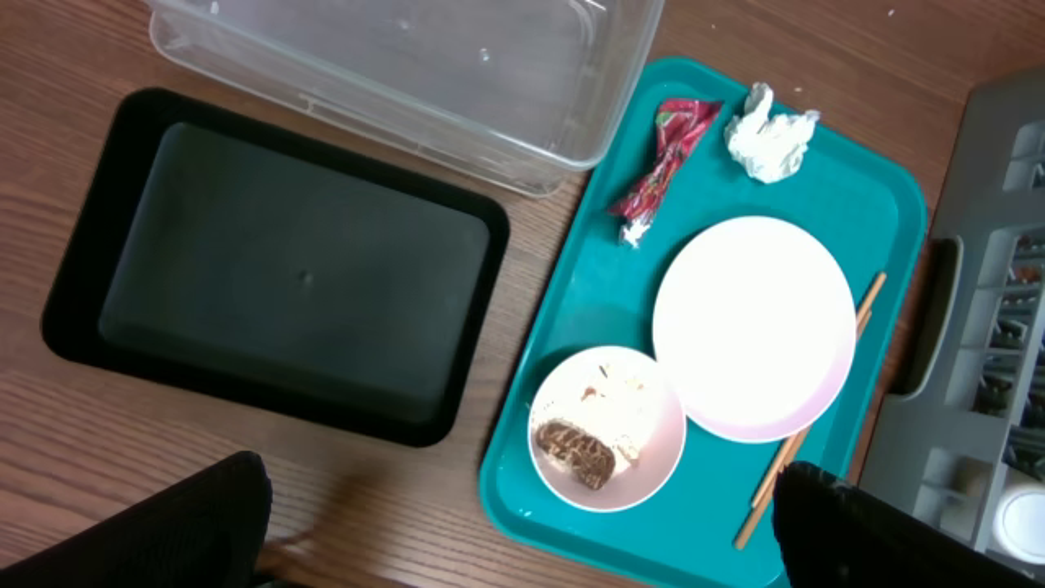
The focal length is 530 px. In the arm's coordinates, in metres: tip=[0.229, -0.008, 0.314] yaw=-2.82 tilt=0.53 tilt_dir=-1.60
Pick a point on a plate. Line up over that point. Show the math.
Plate: pixel (753, 312)
Spot straight below the gripper: (439, 353)
Error right in the picture ~ 0.265 m
Error up in the picture ~ 0.035 m
Picture right, in the arm's axes = (cos(yaw), sin(yaw)) = (cos(-2.82), sin(-2.82)) = (-0.949, -0.316)
Picture up, in the arm's axes = (-sin(yaw), cos(yaw)) = (0.316, -0.949)
Move = error right * picture right + error up * picture up = 0.265 * (-0.949, -0.316) + 0.035 * (0.316, -0.949) = (-0.240, -0.117) m
Goal = tip + move = (0.229, -0.008) + (-0.240, -0.117) = (-0.011, -0.125) m
Distance to move = sqrt((-0.240)**2 + (-0.117)**2) = 0.267 m
Lined up to begin with (within 0.02 m)? 0.267 >= 0.02, so no
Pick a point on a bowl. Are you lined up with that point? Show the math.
Bowl: pixel (655, 427)
Spot straight below the gripper: (439, 353)
Error right in the picture ~ 0.165 m
Error up in the picture ~ -0.055 m
Picture right, in the arm's axes = (cos(yaw), sin(yaw)) = (cos(-2.82), sin(-2.82)) = (-0.949, -0.316)
Picture up, in the arm's axes = (-sin(yaw), cos(yaw)) = (0.316, -0.949)
Move = error right * picture right + error up * picture up = 0.165 * (-0.949, -0.316) + (-0.055) * (0.316, -0.949) = (-0.174, 0.000) m
Goal = tip + move = (0.229, -0.008) + (-0.174, 0.000) = (0.055, -0.008) m
Distance to move = sqrt((-0.174)**2 + 0.000**2) = 0.174 m
Lined up (within 0.02 m)? 0.174 >= 0.02, so no
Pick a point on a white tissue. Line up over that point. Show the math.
White tissue: pixel (768, 141)
Spot straight below the gripper: (439, 353)
Error right in the picture ~ 0.258 m
Error up in the picture ~ 0.173 m
Picture right, in the arm's axes = (cos(yaw), sin(yaw)) = (cos(-2.82), sin(-2.82)) = (-0.949, -0.316)
Picture up, in the arm's axes = (-sin(yaw), cos(yaw)) = (0.316, -0.949)
Move = error right * picture right + error up * picture up = 0.258 * (-0.949, -0.316) + 0.173 * (0.316, -0.949) = (-0.190, -0.246) m
Goal = tip + move = (0.229, -0.008) + (-0.190, -0.246) = (0.039, -0.254) m
Distance to move = sqrt((-0.190)**2 + (-0.246)**2) = 0.311 m
Lined up to begin with (within 0.02 m)? 0.311 >= 0.02, so no
